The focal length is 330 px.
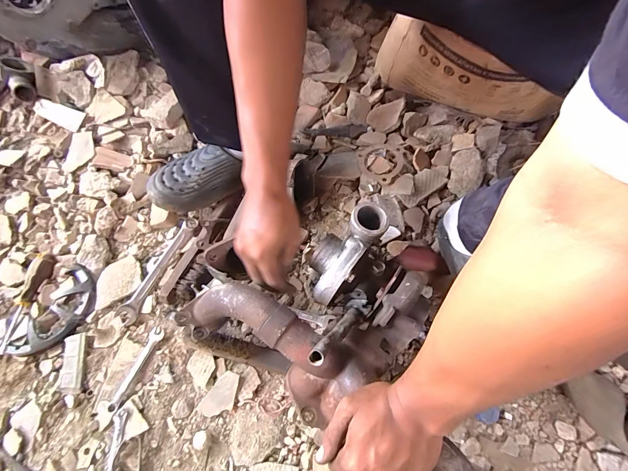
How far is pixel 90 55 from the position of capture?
76.4cm

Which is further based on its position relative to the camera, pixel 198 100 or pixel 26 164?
pixel 26 164

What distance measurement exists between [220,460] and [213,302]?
226mm

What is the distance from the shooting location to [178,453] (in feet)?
1.49

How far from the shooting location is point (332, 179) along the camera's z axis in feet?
2.09

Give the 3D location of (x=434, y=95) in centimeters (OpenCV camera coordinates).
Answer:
(22.7, -26.5, 61.7)

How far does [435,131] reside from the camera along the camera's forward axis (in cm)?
63.5

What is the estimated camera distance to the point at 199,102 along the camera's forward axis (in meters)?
0.48

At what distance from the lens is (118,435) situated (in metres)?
0.46

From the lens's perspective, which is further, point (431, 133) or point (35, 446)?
point (431, 133)

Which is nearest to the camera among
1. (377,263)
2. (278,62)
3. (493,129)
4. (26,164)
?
(278,62)

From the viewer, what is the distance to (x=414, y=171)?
2.036 feet

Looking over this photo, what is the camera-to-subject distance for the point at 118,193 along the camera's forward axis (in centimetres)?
63.2

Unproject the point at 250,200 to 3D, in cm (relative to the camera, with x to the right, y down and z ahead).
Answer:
(-8.5, -4.7, 43.3)

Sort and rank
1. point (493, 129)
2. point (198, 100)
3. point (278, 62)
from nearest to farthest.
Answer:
point (278, 62), point (198, 100), point (493, 129)

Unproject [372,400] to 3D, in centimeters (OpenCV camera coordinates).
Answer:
(5.8, 16.6, 32.8)

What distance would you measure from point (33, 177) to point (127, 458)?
58.3 cm

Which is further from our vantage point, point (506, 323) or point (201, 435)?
point (201, 435)

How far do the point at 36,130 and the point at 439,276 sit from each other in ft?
2.94

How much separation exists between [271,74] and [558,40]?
29.3 cm

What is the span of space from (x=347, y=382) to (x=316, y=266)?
15.2 cm

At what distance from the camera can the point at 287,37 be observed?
0.35m

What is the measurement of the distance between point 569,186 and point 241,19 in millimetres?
340
